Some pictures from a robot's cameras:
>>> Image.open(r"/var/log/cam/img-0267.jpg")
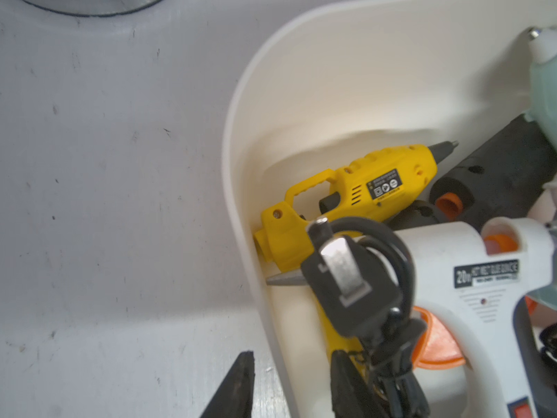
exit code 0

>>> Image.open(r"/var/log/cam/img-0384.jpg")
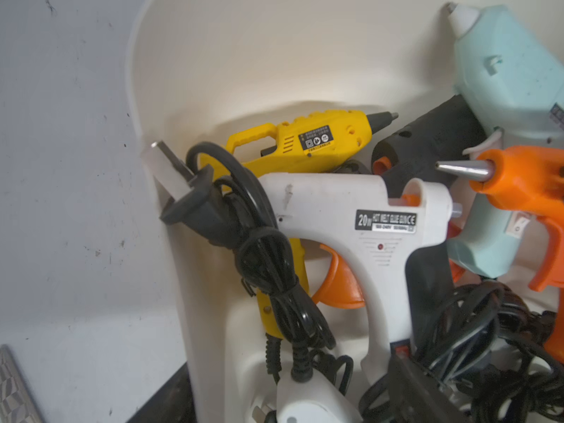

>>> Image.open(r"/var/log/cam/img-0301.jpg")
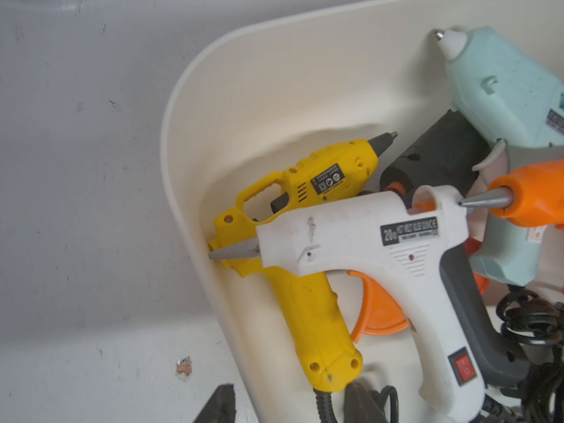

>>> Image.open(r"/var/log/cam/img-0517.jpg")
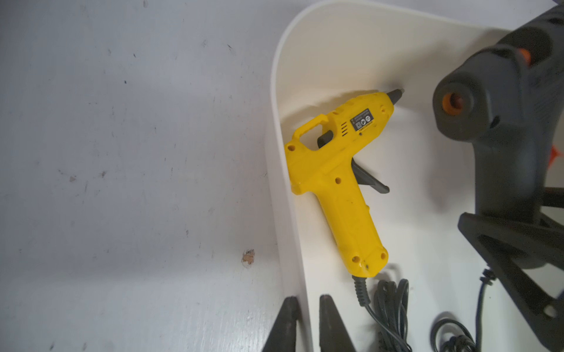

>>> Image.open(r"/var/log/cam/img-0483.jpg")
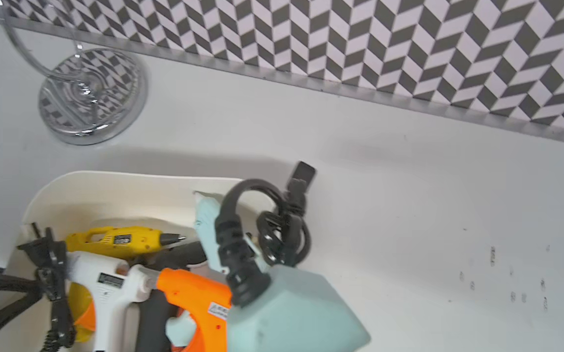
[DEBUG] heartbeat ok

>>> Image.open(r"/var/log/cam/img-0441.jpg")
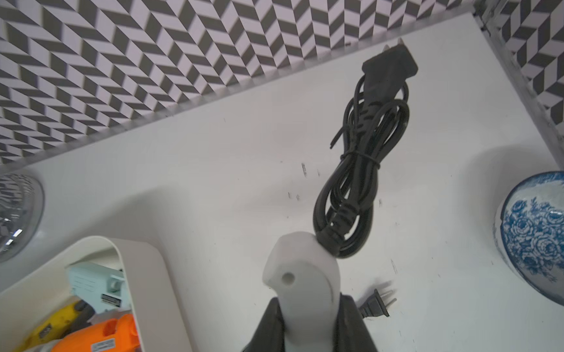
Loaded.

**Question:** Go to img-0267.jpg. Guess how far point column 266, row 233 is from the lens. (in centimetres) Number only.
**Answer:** 12.3

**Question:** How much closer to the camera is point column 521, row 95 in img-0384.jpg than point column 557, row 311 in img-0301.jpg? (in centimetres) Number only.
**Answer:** 5.9

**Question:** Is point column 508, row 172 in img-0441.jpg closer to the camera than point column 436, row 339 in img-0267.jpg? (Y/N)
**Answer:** N.

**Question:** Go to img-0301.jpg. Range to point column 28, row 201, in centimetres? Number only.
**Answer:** 14.3

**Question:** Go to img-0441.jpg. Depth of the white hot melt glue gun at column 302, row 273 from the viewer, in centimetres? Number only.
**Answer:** 7.0

